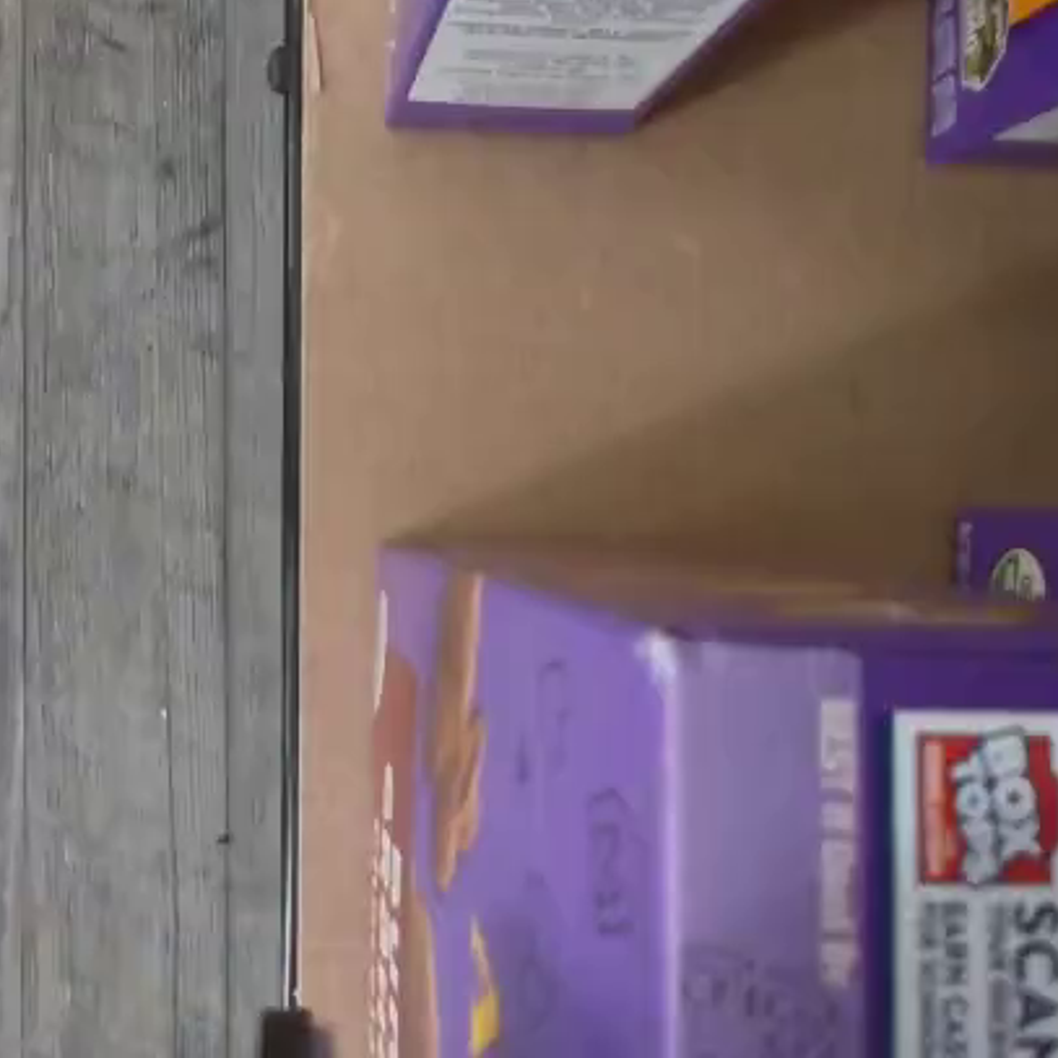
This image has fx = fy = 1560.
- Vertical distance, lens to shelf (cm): 30
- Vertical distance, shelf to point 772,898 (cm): 20
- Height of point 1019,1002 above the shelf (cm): 20
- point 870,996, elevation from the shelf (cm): 20
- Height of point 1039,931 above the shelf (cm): 20
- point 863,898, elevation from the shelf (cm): 20
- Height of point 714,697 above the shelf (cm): 20
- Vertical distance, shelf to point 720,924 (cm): 20
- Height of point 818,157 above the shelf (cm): 0
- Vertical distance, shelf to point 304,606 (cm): 0
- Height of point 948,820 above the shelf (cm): 20
